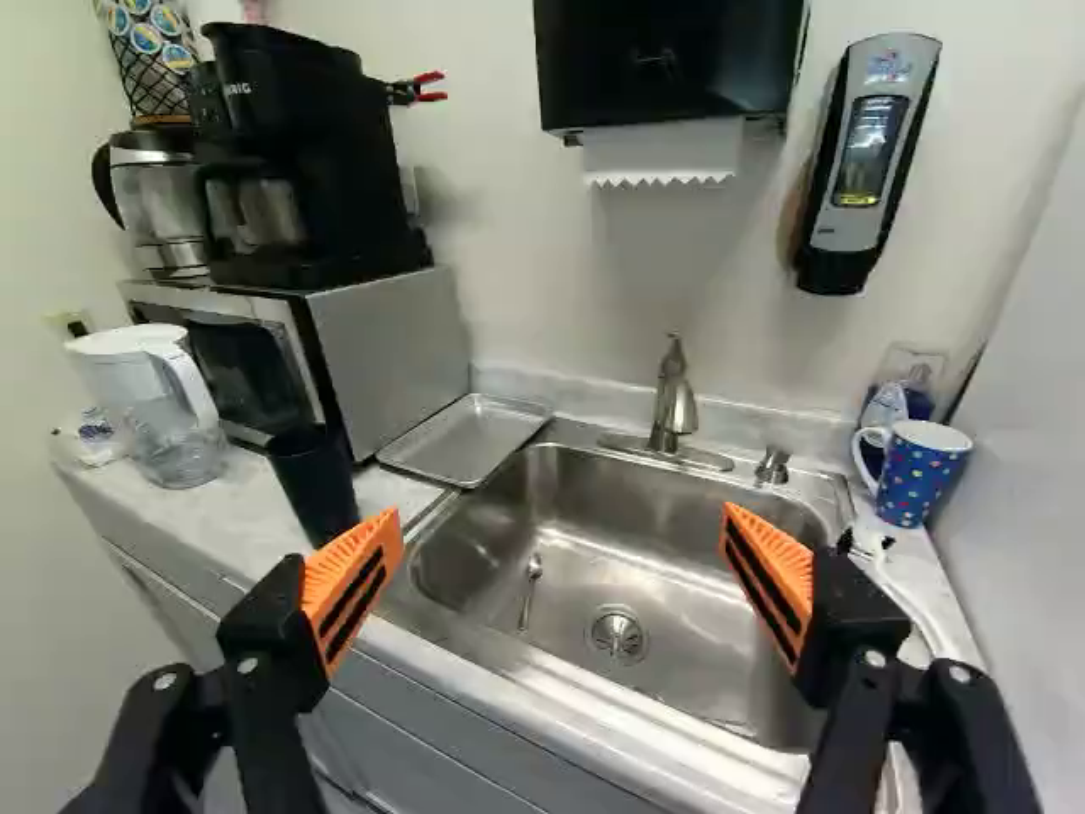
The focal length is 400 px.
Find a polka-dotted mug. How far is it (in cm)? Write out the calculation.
Location: (928, 453)
Opposite edges: (877, 512), (923, 421)
Apparent span = √((923 − 877)² + (512 − 421)²) = 102 px
Actual span ≈ 14.3 cm
Depth = focal length × actual span / apparent span = 400 × 14.3 / 102 = 56.1 cm
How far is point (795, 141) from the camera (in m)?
0.571
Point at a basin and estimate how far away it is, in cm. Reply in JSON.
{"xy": [638, 602], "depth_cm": 70.8}
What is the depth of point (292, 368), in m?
0.610
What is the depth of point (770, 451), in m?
0.722
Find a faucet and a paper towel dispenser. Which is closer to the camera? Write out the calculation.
Faucet: pixel (675, 402), depth ≈ 53.1 cm
Paper towel dispenser: pixel (631, 60), depth ≈ 43.6 cm
Depths: 43.6 < 53.1
Answer: paper towel dispenser
